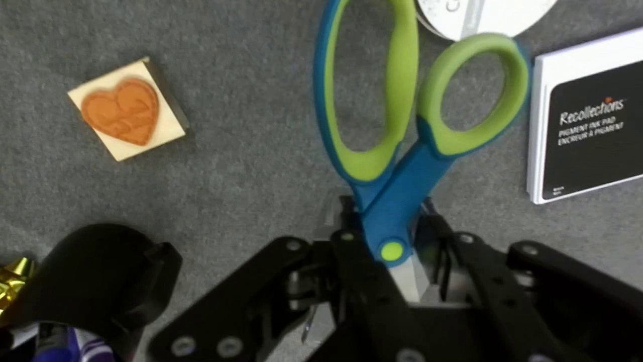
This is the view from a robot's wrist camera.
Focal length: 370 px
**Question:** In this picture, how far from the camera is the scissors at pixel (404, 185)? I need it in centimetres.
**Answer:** 15.5 cm

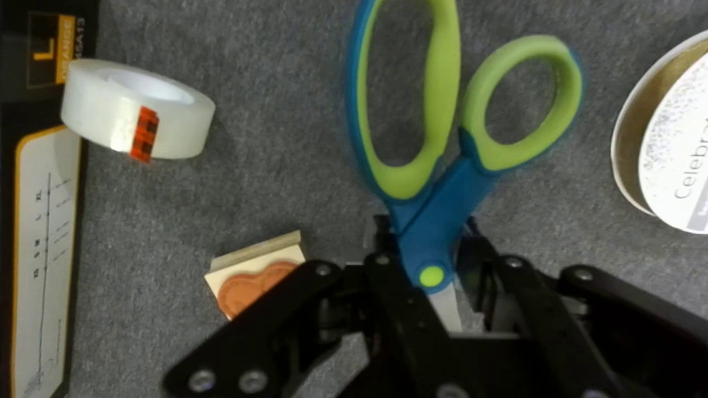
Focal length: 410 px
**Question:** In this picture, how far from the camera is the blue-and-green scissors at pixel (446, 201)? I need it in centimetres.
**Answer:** 15.6 cm

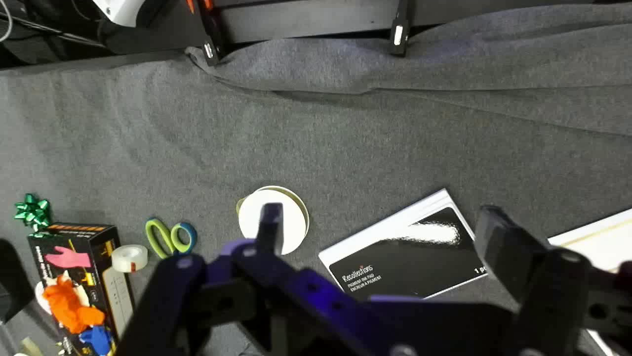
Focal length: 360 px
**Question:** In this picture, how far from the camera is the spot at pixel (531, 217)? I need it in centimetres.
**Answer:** 44.0 cm

